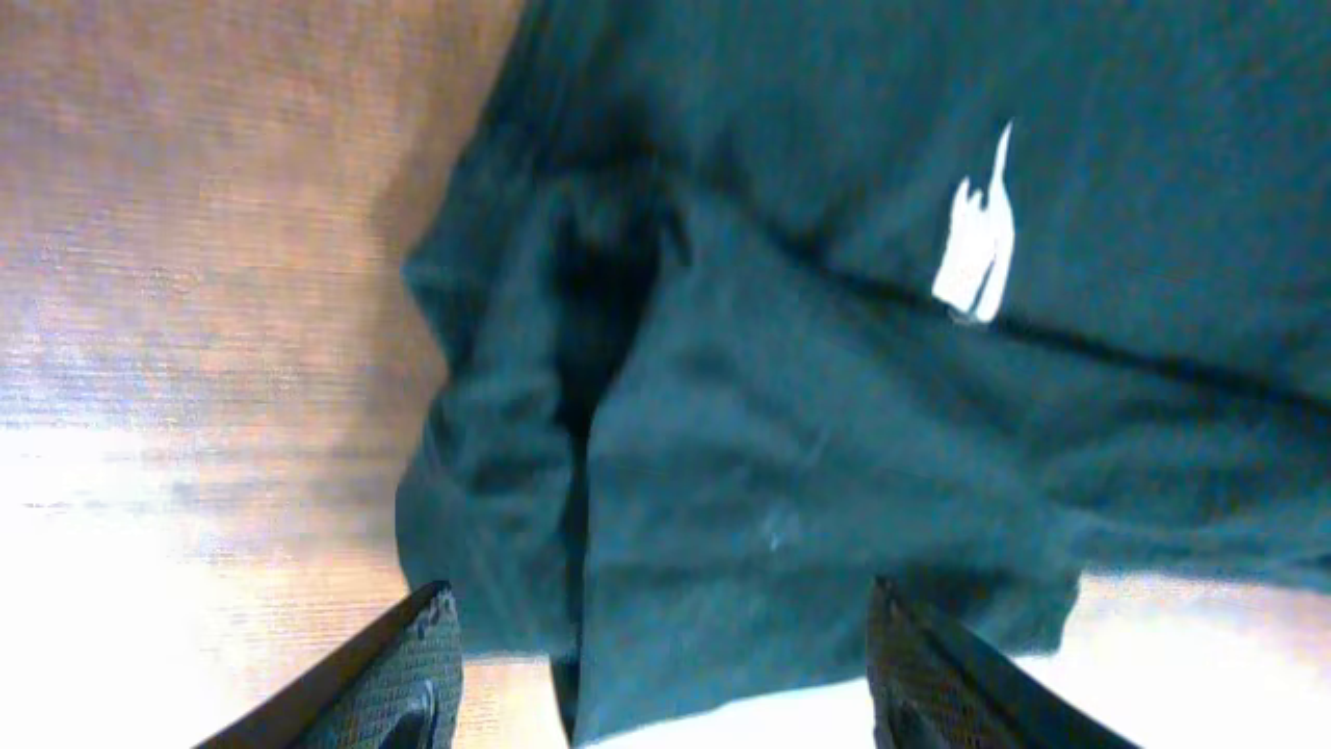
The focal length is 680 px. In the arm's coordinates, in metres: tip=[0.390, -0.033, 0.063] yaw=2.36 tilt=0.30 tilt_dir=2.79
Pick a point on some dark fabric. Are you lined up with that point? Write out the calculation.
Dark fabric: pixel (733, 435)
Where the gripper would land: (583, 427)
Offset right in the image ≈ 0.038 m
Offset up in the image ≈ -0.007 m
Image right, in the arm's axes = (cos(yaw), sin(yaw)) = (cos(2.36), sin(2.36)) = (-0.710, 0.704)
Image up, in the arm's axes = (-sin(yaw), cos(yaw)) = (-0.704, -0.710)
Move = offset right × image right + offset up × image up = 0.038 × (-0.710, 0.704) + (-0.007) × (-0.704, -0.710) = (-0.022, 0.032) m
Goal = tip + move = (0.390, -0.033) + (-0.022, 0.032) = (0.368, -0.001) m
Distance to move = √((-0.022)² + 0.032²) = 0.039 m
Lined up (within 0.02 m)? 0.039 ≥ 0.02, so no
